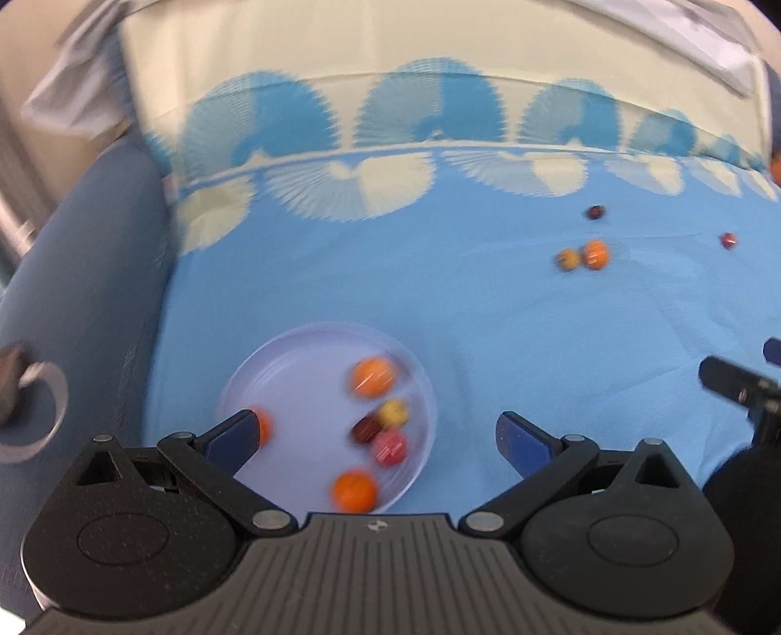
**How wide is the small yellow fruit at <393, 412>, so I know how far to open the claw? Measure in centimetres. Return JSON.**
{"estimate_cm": 2.7}

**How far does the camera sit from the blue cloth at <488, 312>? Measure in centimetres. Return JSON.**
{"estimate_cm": 39.5}

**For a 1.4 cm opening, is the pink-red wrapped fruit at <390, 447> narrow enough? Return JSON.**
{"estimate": false}

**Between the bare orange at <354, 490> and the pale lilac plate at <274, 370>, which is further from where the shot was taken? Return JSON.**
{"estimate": "pale lilac plate"}

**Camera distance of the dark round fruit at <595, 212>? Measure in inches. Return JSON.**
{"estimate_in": 18.4}

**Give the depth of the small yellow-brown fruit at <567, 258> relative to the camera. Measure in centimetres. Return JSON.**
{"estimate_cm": 41.6}

